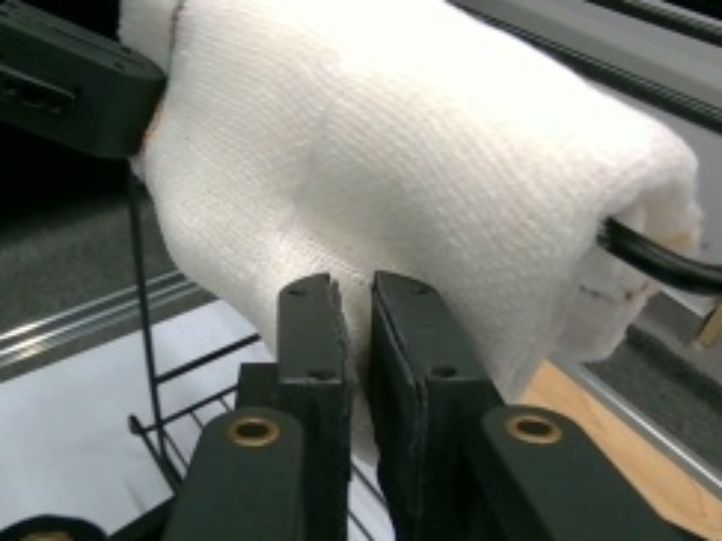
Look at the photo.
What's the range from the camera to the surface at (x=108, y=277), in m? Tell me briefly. Around 1.405 meters.
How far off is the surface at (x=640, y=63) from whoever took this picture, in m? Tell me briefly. The camera is 1.297 meters from the surface at (x=640, y=63).
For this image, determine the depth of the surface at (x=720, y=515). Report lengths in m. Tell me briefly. 0.397 meters from the camera.
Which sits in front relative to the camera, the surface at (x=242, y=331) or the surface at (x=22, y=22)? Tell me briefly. The surface at (x=22, y=22), by the look of it.
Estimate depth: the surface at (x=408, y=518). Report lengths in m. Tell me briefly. Close to 0.082 meters.
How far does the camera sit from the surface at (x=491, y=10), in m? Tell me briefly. About 1.499 meters.
